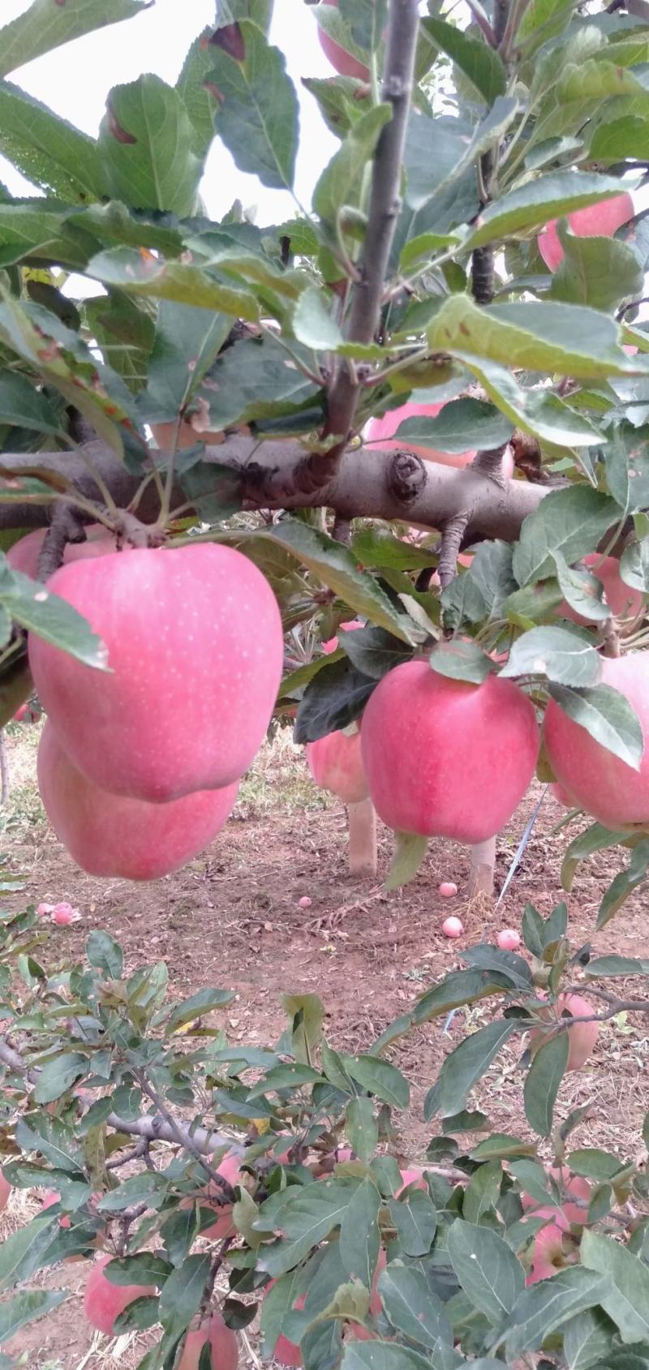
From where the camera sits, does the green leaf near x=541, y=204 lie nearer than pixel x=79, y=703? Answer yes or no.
Yes
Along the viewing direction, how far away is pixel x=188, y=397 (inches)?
About 23.1 inches
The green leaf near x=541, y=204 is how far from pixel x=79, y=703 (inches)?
About 12.7 inches
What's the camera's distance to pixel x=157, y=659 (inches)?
About 21.9 inches
